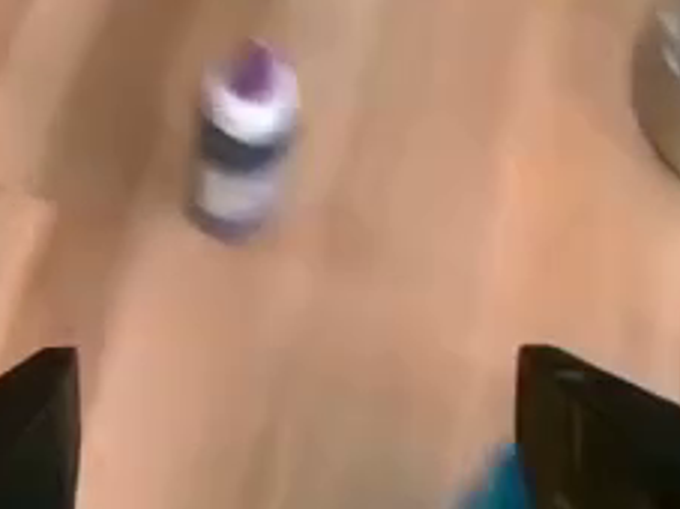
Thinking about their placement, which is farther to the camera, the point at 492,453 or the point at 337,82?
the point at 337,82

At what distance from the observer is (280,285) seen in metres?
0.40

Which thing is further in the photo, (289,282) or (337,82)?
(337,82)

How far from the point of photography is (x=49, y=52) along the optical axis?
420 mm

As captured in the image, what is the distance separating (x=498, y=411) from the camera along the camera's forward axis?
400 millimetres

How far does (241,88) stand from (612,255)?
200 mm

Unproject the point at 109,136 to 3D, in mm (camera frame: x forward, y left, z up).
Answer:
(410, 100, 51)

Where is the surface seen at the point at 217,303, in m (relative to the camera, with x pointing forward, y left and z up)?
(0.392, 0.051, -0.020)

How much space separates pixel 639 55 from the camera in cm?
46.9

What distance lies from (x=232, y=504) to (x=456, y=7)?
25.5 cm

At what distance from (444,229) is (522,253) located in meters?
0.04

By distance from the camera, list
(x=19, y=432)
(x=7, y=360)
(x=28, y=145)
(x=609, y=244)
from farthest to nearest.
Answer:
(x=609, y=244) > (x=28, y=145) > (x=7, y=360) > (x=19, y=432)

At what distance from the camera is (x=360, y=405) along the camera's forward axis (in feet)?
1.28

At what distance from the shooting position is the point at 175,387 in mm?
377

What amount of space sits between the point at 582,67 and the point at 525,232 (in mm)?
93

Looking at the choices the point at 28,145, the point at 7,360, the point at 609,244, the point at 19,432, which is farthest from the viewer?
the point at 609,244

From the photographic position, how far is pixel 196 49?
0.43 m

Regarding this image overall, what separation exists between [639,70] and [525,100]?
0.05 meters

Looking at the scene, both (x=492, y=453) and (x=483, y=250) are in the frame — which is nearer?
(x=492, y=453)

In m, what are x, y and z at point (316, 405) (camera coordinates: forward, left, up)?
(0.386, 0.011, -0.059)

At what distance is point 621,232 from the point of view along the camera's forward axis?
44.1 cm

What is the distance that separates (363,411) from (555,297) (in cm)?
9.8

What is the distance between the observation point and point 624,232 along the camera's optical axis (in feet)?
1.45
